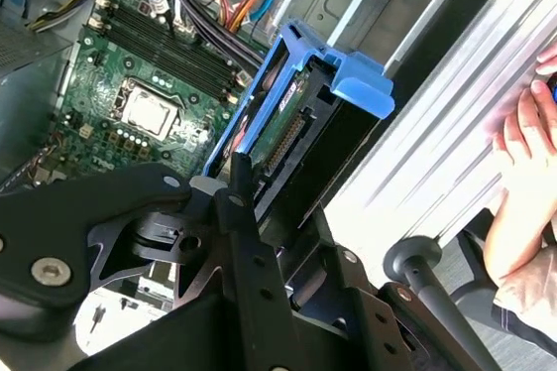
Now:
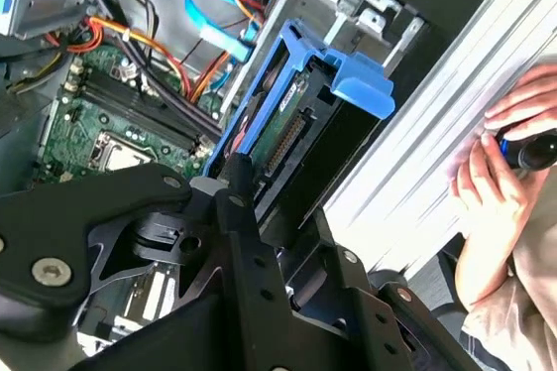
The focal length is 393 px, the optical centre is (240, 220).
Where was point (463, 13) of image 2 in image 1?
out of view
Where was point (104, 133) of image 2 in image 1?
[128, 79]
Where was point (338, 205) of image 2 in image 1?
[373, 164]
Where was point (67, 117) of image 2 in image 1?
[90, 60]
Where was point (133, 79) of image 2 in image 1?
[163, 15]
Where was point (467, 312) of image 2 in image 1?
[496, 287]
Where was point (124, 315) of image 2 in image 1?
[148, 276]
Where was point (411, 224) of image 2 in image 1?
[449, 185]
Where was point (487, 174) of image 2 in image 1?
[538, 123]
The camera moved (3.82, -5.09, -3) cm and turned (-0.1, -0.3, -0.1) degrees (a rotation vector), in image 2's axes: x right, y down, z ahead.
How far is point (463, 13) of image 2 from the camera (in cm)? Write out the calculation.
Same point in image 1: out of view, so can't triangulate
Depth by eye ~ 23.1 cm
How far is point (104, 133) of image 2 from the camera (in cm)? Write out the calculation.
Same point in image 1: (128, 79)
Lens distortion: small
With the camera's turn undone = (128, 79) rotated by (0.1, 0.3, 0.1) degrees = (130, 78)
Disparity in y = 78 - 133 = -55 px
Pixels from centre = 78 - 220 = -142 px
Depth = (focal length * move down - pixels from centre * move ahead) / disparity = (393 * (-5.09) - (-142) * (-3)) / (-55) = (-2000.37 - 426) / (-55) = -2426.37 / (-55) = 44.1 cm
